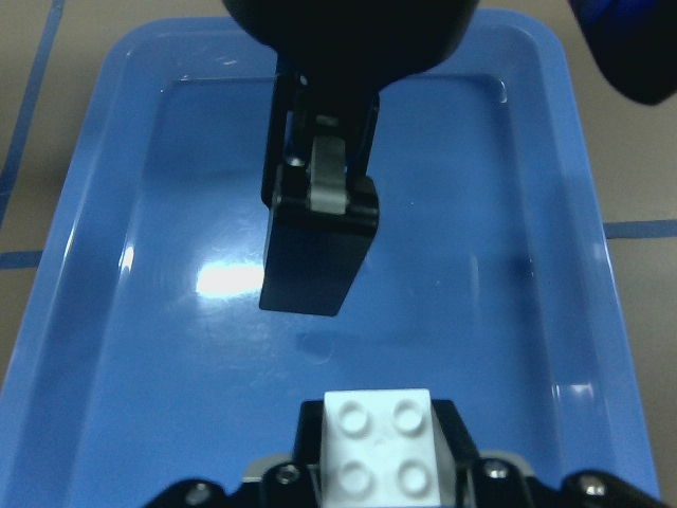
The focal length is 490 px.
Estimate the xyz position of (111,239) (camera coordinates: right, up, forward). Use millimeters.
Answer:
(-122, 8, 263)

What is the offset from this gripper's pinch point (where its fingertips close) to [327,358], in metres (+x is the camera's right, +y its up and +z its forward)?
(-0.018, 0.007, 0.078)

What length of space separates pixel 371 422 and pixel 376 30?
10.8 centimetres

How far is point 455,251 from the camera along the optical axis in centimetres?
25.7

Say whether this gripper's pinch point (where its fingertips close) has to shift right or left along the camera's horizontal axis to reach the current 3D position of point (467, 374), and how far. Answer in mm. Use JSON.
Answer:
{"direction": "right", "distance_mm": 47}

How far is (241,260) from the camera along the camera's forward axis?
0.262m

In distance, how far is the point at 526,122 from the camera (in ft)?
0.904

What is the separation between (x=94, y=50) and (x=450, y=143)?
0.823 feet

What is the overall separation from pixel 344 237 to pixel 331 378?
0.121 metres

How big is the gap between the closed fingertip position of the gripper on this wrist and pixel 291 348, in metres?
0.089

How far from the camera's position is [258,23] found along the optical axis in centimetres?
11.4

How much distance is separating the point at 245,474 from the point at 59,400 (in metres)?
0.136

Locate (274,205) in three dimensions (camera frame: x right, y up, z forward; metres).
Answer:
(-0.017, 0.012, 0.127)

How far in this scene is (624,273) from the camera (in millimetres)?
248

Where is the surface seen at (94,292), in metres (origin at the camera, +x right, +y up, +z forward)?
(-0.125, -0.020, 0.249)

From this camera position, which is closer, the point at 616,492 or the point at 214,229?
the point at 616,492

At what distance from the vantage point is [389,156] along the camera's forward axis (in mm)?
285

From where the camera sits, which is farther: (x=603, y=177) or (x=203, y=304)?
(x=603, y=177)

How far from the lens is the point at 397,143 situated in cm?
28.8

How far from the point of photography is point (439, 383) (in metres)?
0.229

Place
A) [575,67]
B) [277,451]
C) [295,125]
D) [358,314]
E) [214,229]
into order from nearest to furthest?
[295,125]
[277,451]
[358,314]
[214,229]
[575,67]

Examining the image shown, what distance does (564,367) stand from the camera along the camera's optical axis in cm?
21.9

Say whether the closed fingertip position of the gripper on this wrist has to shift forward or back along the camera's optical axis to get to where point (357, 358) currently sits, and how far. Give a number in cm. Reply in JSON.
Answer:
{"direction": "forward", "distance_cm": 7.7}

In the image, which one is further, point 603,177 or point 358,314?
point 603,177

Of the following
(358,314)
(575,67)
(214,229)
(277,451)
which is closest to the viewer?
(277,451)

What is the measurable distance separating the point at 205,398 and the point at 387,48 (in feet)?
0.593

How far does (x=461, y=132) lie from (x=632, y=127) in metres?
0.099
